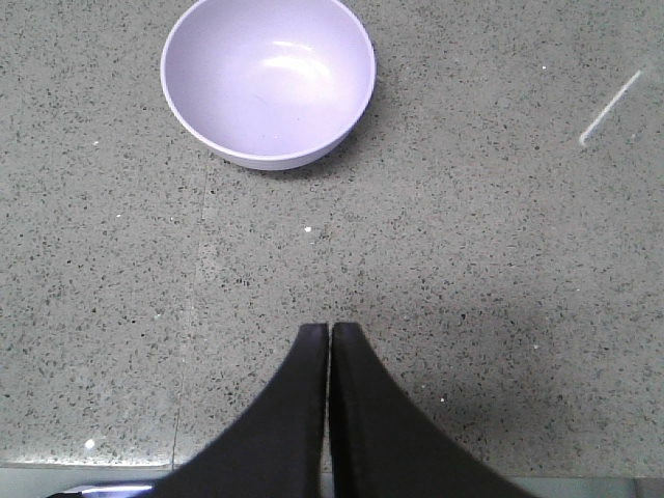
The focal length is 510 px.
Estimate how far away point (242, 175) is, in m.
0.361
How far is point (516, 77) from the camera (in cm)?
39.6
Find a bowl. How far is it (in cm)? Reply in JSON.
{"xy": [268, 80], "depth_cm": 37.3}
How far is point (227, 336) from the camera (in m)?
0.324
